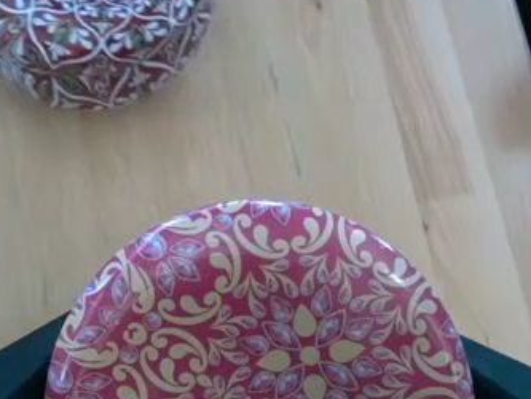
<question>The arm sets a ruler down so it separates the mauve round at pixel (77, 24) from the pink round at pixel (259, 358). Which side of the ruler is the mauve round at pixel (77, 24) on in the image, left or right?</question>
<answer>Left.</answer>
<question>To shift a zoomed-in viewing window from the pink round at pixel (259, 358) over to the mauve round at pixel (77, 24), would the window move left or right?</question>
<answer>Left.</answer>
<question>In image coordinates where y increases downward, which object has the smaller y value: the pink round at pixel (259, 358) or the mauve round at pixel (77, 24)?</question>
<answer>The mauve round.</answer>
